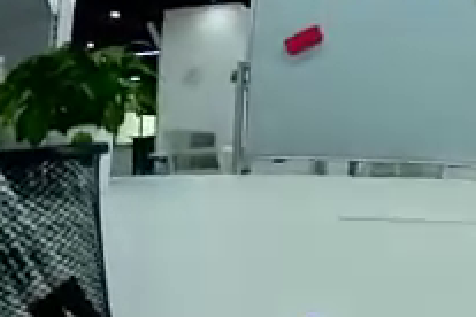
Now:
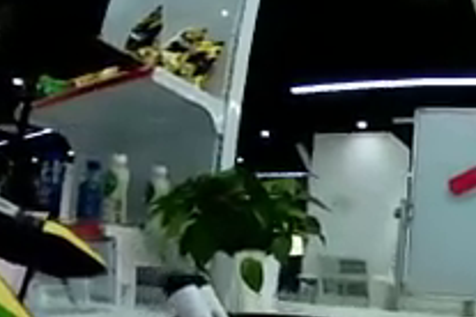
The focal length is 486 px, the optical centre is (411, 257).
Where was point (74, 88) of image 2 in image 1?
out of view
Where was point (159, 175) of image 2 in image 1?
out of view
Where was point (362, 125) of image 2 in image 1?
out of view
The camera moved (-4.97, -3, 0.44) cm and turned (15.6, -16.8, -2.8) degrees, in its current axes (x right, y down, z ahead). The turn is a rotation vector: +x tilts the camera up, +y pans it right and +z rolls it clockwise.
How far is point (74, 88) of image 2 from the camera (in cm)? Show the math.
Match in image 1: out of view, so can't triangulate
Depth ≈ 99.3 cm
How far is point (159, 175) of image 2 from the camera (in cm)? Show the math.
Match in image 1: out of view, so can't triangulate
Depth ≈ 113.6 cm
